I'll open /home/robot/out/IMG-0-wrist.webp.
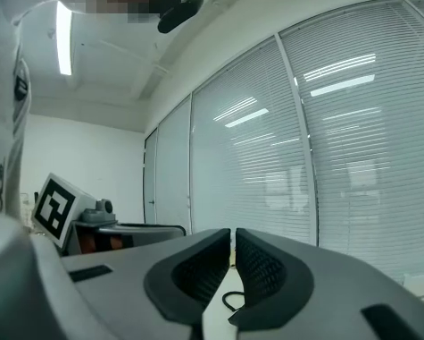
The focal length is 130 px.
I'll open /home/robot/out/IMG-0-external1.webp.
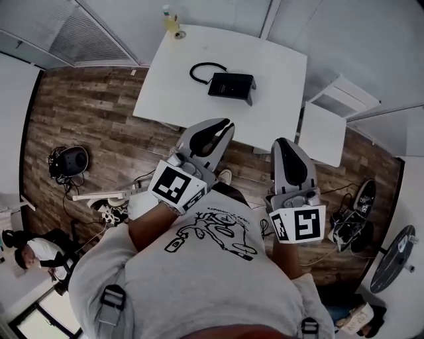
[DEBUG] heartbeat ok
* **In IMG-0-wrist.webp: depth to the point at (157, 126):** 8.0 ft
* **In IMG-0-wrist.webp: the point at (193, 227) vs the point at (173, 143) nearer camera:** the point at (193, 227)
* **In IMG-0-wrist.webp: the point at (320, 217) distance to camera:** 1.6 ft
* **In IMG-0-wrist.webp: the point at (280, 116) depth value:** 2.3 ft
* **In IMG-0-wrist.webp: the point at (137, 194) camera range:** 9.7 ft
